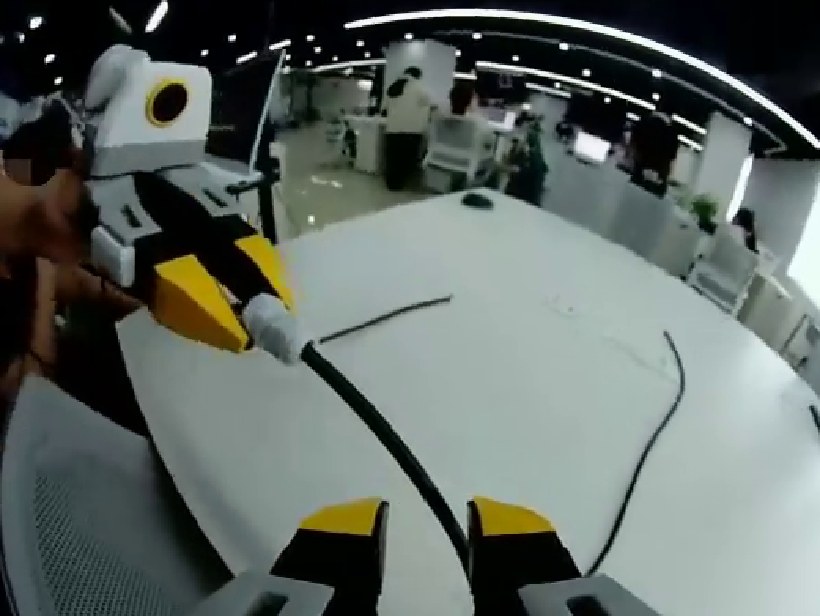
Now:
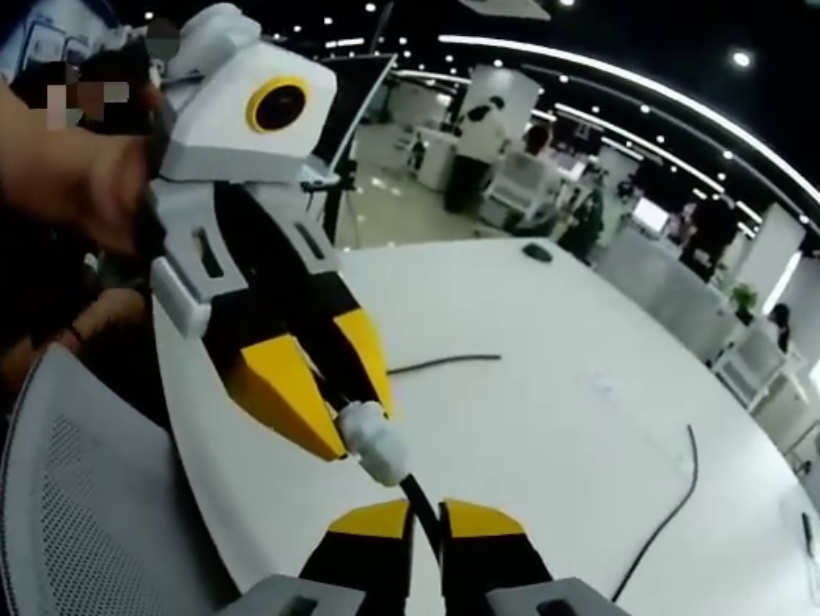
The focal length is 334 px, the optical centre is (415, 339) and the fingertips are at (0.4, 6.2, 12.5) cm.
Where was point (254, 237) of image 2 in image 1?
[168, 202]
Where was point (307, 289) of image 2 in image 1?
[212, 227]
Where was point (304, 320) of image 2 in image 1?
[211, 251]
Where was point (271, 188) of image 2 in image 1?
[179, 170]
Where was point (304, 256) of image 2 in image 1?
[208, 206]
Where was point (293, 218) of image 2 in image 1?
[201, 187]
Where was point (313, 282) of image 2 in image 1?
[217, 222]
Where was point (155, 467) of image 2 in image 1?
[137, 470]
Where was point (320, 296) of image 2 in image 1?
[223, 230]
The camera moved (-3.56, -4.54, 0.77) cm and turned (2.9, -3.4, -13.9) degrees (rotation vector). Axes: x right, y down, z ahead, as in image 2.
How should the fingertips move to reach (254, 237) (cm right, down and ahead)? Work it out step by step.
Same point in image 1: (168, 202)
Lens distortion: too large to triangulate
Depth by eye ≈ 13.7 cm
Right of the camera ≈ -7.5 cm
Down from the camera ≈ -4.7 cm
Offset = (right, down, depth) - fingertips = (-7.5, -4.7, 13.7) - (0.4, 6.2, 12.5) = (-7.9, -10.9, 1.2) cm
Is that point where the fingertips would close? no
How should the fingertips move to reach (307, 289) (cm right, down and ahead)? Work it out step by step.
Same point in image 1: (212, 227)
Lens distortion: too large to triangulate
Depth by eye ≈ 13.6 cm
Right of the camera ≈ -4.6 cm
Down from the camera ≈ -2.1 cm
Offset = (right, down, depth) - fingertips = (-4.6, -2.1, 13.6) - (0.4, 6.2, 12.5) = (-5.0, -8.3, 1.1) cm
Is that point where the fingertips would close? no
